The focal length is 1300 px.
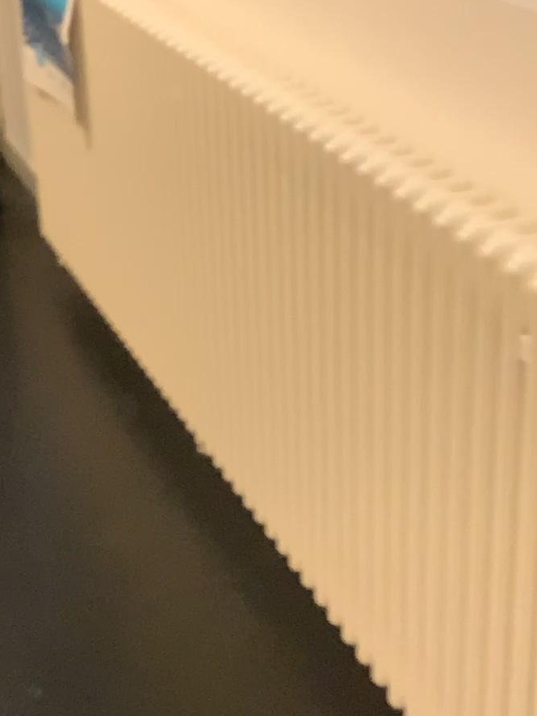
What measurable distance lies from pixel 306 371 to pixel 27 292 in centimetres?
153

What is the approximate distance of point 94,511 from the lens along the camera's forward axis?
239cm

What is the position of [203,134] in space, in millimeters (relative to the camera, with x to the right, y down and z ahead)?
(-106, -360, 2084)

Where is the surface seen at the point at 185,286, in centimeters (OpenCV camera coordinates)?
(-15, -13, 233)

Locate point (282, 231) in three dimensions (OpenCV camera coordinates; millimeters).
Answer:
(19, -180, 1852)

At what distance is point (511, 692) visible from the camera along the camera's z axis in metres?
1.50

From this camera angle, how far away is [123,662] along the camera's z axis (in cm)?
204

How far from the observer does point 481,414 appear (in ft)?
4.66

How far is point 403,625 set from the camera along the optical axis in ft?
5.72

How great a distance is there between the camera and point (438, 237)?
1.42 m

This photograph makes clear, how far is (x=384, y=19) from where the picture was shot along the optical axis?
1647 mm

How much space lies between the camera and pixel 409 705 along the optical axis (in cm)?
179

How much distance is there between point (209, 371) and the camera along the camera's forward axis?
2302 millimetres
